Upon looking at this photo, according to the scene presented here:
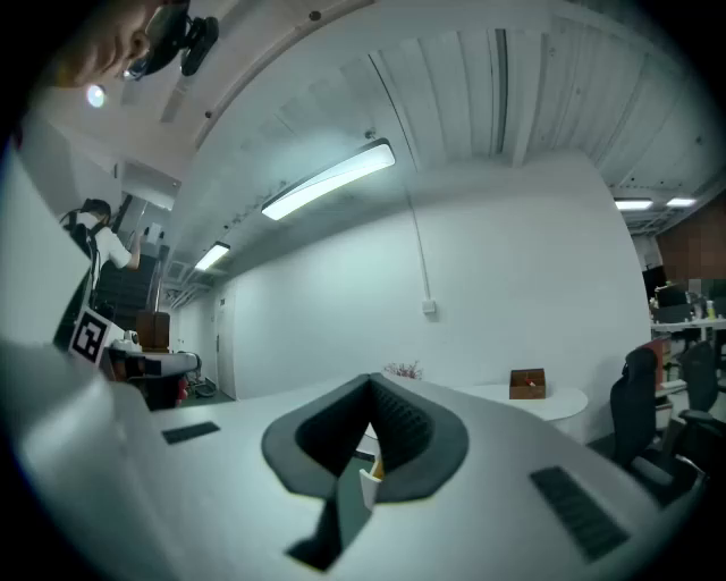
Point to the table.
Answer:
[556,398]

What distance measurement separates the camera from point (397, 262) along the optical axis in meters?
1.371

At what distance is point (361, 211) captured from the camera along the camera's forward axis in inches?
64.24

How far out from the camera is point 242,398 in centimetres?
207.5

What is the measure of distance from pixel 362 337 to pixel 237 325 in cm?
230.7

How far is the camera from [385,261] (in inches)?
56.03

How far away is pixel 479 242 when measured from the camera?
1116mm

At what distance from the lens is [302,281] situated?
180.8 cm

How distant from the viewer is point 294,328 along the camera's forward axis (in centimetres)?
175.1

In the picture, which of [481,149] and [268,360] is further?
[268,360]

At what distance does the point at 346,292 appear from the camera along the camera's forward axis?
1.532 m

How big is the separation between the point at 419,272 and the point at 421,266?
2.25 inches

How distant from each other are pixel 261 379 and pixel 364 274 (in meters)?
1.960

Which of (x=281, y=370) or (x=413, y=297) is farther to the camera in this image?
(x=281, y=370)

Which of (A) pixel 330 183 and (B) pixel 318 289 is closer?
(A) pixel 330 183

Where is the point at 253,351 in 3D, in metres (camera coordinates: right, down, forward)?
(-1.598, 0.858, 2.052)

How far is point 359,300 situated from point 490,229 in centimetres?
119.7

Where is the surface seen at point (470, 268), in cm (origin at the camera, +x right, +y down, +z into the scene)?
(73.5, -15.4, 112.2)
